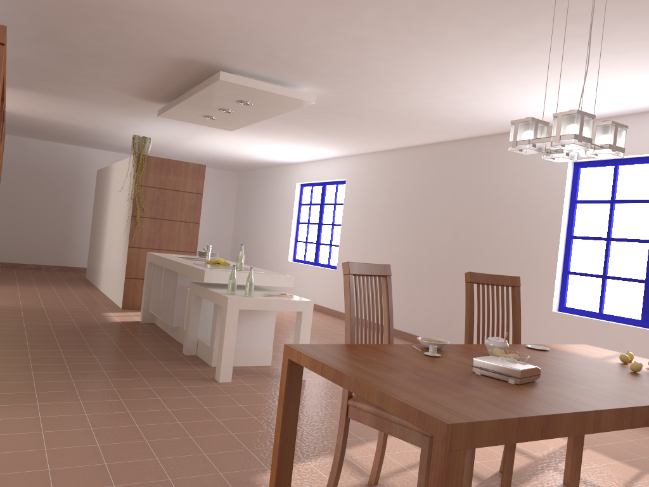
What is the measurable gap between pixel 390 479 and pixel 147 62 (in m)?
3.85

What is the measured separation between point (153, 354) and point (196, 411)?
1.56 metres

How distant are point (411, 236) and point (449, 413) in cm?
589

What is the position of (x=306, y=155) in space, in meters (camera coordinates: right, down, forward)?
(-0.29, -1.43, 9.10)

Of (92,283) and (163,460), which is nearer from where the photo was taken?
(163,460)

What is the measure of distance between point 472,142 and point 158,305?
155 inches

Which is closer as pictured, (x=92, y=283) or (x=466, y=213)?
(x=466, y=213)

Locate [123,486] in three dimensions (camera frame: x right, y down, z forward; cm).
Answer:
(-86, 104, 241)

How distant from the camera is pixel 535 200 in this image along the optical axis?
5604mm

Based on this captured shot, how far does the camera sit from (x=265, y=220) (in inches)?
446

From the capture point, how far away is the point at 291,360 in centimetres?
208

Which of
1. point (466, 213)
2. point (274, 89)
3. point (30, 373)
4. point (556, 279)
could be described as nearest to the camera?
point (30, 373)

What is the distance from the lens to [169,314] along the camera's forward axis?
558cm

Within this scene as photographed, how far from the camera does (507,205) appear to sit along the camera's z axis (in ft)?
19.4

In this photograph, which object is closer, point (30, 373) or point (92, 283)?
point (30, 373)

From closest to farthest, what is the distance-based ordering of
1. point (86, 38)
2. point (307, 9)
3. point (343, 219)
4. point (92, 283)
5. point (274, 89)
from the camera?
point (307, 9) < point (86, 38) < point (274, 89) < point (343, 219) < point (92, 283)

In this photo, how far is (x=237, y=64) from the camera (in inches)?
181

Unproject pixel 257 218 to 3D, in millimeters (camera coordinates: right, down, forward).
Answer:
(-1406, -522, 11709)

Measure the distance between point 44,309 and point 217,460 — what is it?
15.3 ft

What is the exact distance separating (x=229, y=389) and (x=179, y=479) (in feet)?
5.05

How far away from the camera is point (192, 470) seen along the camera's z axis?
8.67ft

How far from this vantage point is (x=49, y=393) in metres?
3.55

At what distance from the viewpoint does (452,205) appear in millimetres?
6630
